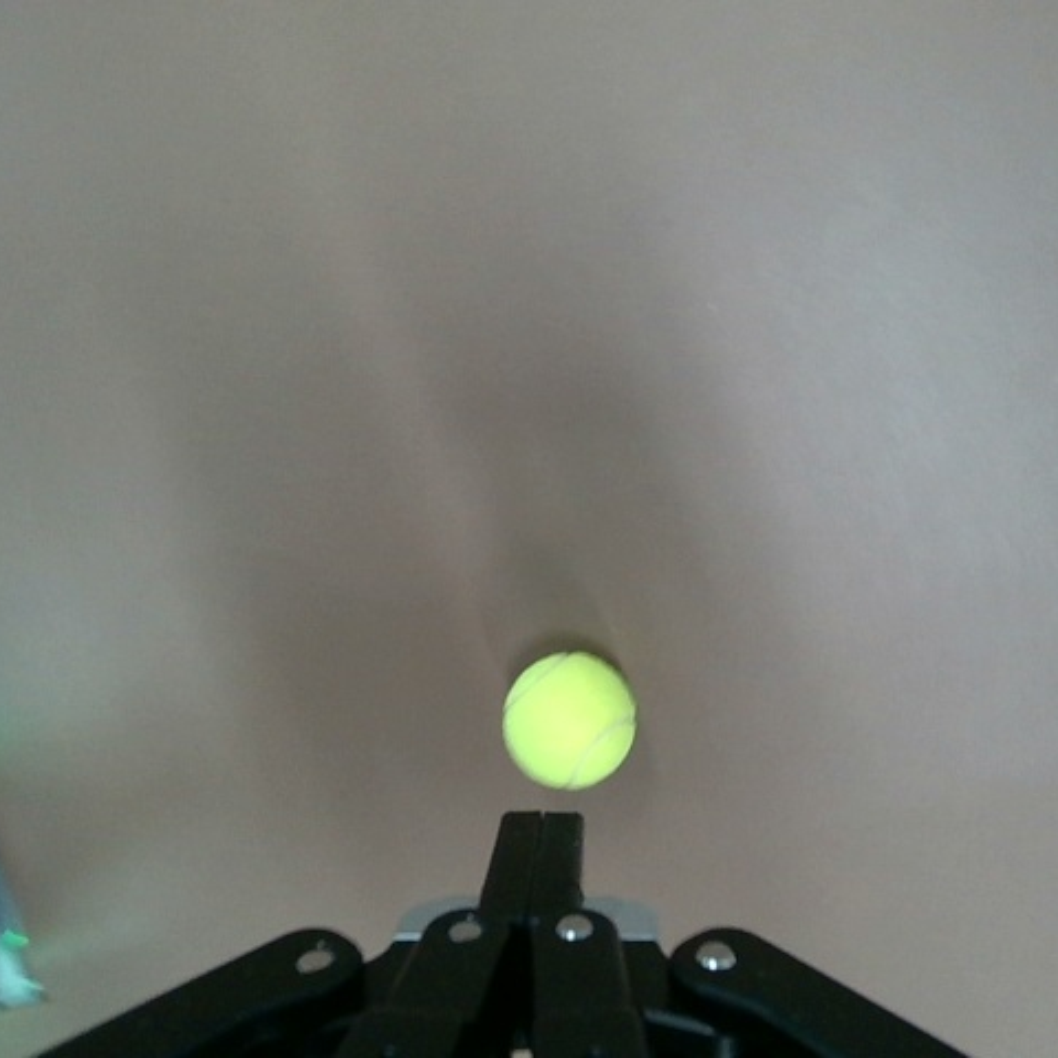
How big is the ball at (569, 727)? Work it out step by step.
Physical size ≈ 6.3 cm
Opposite edges: (569, 653), (569, 787)
Apparent size = 787 - 653 = 134 px
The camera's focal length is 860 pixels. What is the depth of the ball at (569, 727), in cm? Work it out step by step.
Depth = focal length × physical size / apparent size = 860 × 6.3 / 134 = 40.4 cm
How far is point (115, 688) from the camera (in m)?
0.519
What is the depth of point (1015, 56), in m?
0.364
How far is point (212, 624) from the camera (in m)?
0.499
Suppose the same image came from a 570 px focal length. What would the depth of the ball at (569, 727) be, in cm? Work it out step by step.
Depth = focal length × physical size / apparent size = 570 × 6.3 / 134 = 26.8 cm
